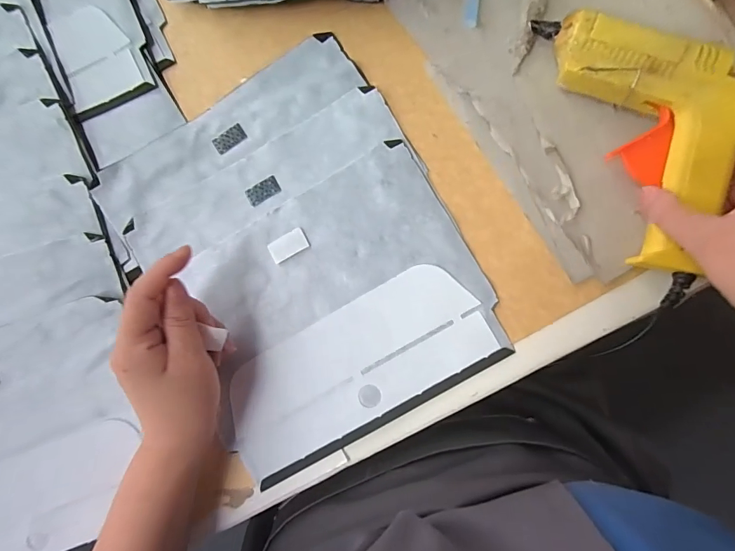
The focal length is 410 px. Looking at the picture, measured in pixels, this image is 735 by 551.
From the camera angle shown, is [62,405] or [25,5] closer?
[62,405]

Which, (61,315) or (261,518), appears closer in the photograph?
(61,315)

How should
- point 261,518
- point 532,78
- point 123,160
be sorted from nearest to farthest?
point 532,78, point 123,160, point 261,518

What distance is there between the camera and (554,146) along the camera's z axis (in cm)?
32.0

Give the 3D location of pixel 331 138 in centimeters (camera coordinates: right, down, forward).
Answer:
(-3.0, -11.6, 34.5)

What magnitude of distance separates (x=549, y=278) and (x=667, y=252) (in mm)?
77

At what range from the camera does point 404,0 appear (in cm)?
34.5

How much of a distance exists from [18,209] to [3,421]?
0.175 meters

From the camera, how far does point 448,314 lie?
0.325m

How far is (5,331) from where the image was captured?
1.116 feet

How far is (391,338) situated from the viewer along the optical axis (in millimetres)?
330

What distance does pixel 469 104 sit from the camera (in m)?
0.330

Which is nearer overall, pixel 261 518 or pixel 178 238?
pixel 178 238

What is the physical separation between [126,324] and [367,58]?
0.281 metres

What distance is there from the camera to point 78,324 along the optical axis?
34.5cm

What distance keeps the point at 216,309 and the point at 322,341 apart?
9.6cm

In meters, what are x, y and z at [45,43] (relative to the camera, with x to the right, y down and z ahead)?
(-0.297, -0.214, 0.375)

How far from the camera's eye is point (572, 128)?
320 millimetres

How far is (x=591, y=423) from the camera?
1.209ft

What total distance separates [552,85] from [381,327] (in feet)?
0.775

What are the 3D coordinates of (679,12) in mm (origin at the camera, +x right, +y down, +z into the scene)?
(241, -203, 314)

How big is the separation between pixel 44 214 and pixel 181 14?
8.69 inches

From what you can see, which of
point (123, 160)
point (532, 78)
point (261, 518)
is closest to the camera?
point (532, 78)
